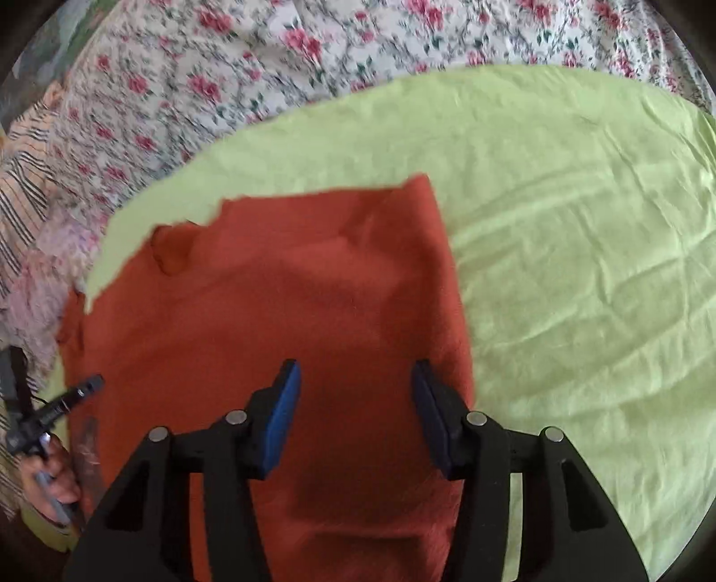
the depth at the point at (251,283)? Report lengths in inches. 7.2
Could you work out the distance between the point at (497,202) and the point at (460,417)? Report lengths in inches. 5.2
How much distance lies between the point at (275,455) and the point at (364,504), point to point? Report lengths in inches. 2.4
Estimate the distance between the camera and the point at (474,361). Report lengths in inches. 4.6
Which sits further from the lens, the point at (135,421) or the point at (460,417)? point at (135,421)
Tell me how far it is between the point at (251,283) and the point at (135,421). Report lengths in inches. 6.9
What's the z-distance of the point at (364,504) from the camera? Report lengths in inches. 4.0
